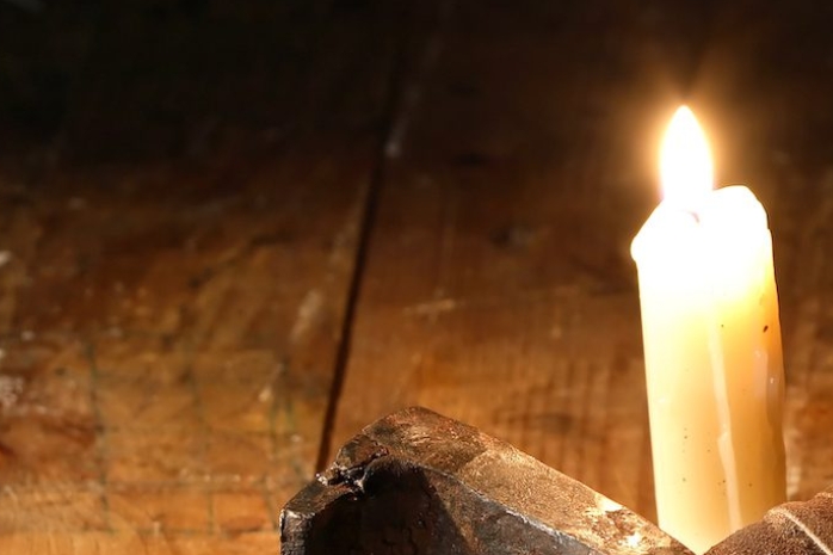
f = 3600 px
How far from the camera would you say the white wax candle at (709,347) is?
=> 603 millimeters or so.
I'd like the distance from the camera to the spot at pixel (701,493).
=> 621 millimeters or so.
Estimate how far from the lens the spot at pixel (489,153) is.
=> I'd estimate 782 millimeters.
The white wax candle at (709,347) to the spot at pixel (701,493), how far?
=> That's roughly 30 millimeters.
